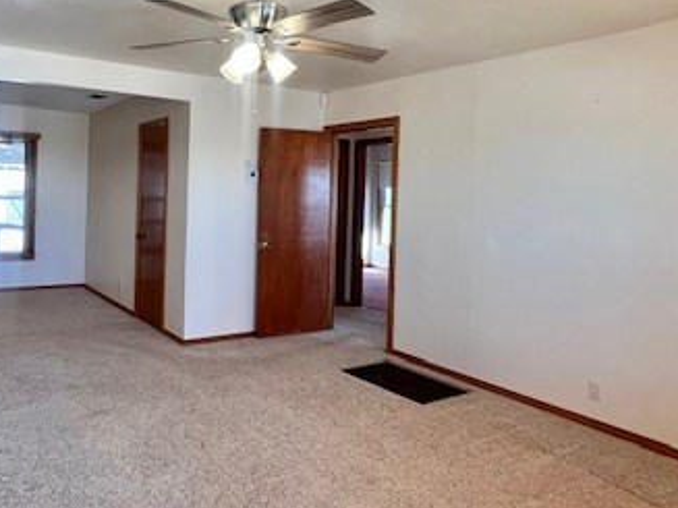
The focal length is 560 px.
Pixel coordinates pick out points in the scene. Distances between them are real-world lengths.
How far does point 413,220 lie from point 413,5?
2.23 m

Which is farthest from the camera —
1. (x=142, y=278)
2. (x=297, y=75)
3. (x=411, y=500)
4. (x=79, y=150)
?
(x=79, y=150)

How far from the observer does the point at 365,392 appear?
4.24m

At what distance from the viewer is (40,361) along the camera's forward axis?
4.14 m

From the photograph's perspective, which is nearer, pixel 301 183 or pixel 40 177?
pixel 301 183

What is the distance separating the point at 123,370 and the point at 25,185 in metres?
3.72

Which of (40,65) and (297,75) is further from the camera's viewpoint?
(297,75)

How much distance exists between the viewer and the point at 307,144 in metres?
5.56

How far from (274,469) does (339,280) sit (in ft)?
15.1

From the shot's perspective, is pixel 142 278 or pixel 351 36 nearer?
pixel 351 36

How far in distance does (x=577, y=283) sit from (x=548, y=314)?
0.30 m

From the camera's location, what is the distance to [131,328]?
5.34m

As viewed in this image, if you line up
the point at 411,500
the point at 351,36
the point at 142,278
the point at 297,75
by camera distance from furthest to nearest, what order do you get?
the point at 142,278
the point at 297,75
the point at 351,36
the point at 411,500

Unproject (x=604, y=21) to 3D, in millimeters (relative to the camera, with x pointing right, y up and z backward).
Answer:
(1458, 1347, -3471)

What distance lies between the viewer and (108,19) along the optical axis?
10.0 ft

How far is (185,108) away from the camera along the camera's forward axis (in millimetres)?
4815

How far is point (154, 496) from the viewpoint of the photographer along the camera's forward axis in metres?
2.55

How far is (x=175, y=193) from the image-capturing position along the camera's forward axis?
5.05m

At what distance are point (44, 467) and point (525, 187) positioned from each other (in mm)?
3491

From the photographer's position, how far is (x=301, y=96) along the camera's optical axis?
216 inches

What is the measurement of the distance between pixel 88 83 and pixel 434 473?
355cm

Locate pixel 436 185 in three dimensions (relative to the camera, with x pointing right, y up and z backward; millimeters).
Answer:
(736, 586, -4819)

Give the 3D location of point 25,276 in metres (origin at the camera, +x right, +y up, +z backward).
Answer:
(-4.08, -0.31, -6.70)
